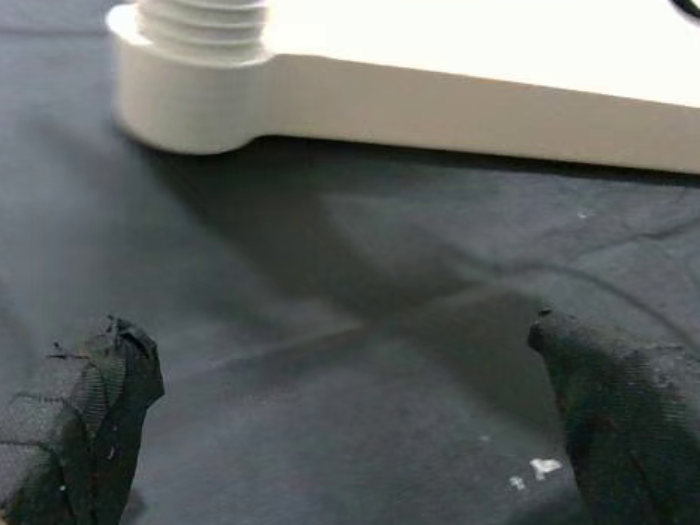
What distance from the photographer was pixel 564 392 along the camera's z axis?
97mm

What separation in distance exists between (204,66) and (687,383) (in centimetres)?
17.0

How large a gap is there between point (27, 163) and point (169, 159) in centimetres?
4.8

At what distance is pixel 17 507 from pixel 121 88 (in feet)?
0.610

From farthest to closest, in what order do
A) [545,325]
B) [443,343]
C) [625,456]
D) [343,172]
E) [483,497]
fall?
[343,172]
[443,343]
[483,497]
[545,325]
[625,456]

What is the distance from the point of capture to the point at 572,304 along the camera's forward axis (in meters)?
0.227

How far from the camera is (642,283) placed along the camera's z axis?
254 mm

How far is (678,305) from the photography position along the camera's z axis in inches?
9.82

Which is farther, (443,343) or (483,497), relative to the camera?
(443,343)

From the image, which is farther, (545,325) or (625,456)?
(545,325)

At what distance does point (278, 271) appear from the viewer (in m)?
0.189

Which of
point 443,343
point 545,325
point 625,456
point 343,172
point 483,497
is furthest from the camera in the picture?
point 343,172

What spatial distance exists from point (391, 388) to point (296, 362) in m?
0.028

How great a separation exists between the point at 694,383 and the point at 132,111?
197 millimetres

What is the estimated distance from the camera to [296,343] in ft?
0.556

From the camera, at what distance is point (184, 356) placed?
154 millimetres

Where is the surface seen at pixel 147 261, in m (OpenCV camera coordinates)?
(-0.060, 0.000, 0.176)

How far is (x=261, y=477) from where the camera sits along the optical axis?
139 millimetres

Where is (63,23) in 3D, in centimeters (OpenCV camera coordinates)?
(-14.0, -11.7, 29.0)

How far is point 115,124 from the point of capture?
0.751 feet

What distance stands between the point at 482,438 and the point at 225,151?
14.1 cm

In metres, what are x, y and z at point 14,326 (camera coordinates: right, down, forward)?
(-0.085, 0.016, 0.147)

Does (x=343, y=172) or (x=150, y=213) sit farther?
(x=343, y=172)
